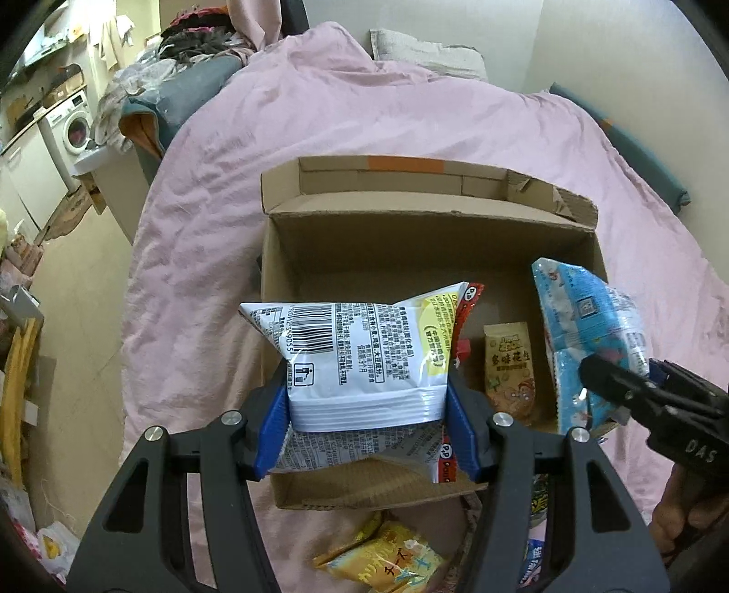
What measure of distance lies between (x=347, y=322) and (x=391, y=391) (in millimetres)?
30

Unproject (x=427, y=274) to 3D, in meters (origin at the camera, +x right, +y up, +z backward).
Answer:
(0.059, 0.018, -0.269)

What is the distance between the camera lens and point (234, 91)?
1.169 ft

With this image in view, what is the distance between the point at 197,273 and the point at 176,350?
9.2 centimetres

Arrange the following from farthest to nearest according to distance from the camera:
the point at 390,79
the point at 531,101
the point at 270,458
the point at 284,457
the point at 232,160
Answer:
1. the point at 531,101
2. the point at 390,79
3. the point at 232,160
4. the point at 284,457
5. the point at 270,458

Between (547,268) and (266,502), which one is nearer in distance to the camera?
(547,268)

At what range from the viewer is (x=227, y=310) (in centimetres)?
27.2

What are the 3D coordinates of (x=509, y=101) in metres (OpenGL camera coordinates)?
(0.516, 0.691, -0.737)

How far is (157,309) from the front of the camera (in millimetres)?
247

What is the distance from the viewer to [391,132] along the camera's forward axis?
20.74 inches

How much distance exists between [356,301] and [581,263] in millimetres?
224

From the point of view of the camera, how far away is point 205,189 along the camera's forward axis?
0.316 meters

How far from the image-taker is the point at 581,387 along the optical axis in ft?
0.390

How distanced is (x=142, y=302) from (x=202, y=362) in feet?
0.332

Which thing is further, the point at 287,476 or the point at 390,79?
the point at 390,79

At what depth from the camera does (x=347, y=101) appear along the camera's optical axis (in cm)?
59.4

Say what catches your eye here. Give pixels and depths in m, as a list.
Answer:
- cardboard box (410, 237): 0.204 m
- white bag (360, 361): 0.095 m

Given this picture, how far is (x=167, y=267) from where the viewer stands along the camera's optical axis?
0.268m
